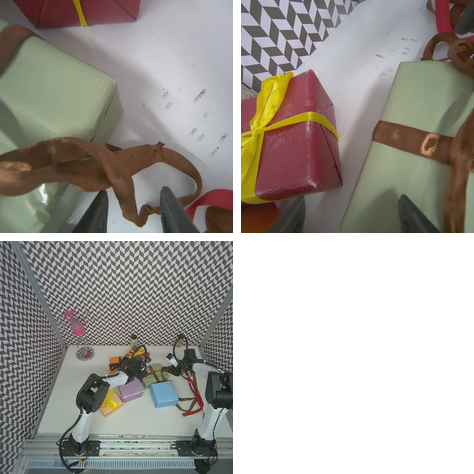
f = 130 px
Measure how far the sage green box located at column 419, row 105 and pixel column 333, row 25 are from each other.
37.2 centimetres
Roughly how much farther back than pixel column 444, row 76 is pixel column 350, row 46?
17.6 centimetres
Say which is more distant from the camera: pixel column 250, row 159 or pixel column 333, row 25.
Pixel column 333, row 25
